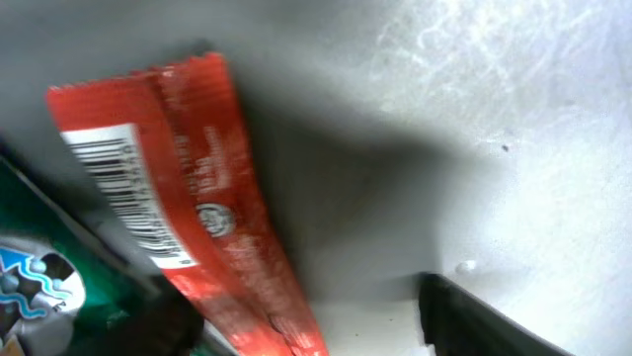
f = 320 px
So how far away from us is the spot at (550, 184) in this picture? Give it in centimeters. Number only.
7.4
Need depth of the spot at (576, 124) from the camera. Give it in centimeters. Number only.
6.4
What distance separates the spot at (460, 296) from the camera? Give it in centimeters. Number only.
7.9
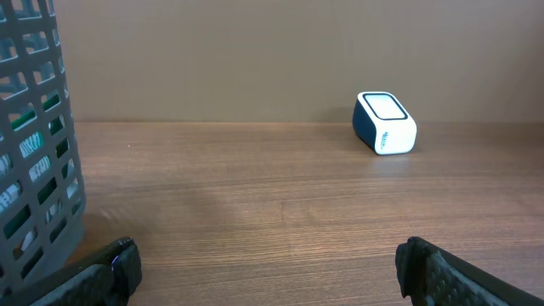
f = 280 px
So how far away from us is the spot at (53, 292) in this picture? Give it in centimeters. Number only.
6.0
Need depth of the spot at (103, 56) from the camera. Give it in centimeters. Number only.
53.7
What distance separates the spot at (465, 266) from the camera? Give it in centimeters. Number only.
7.0
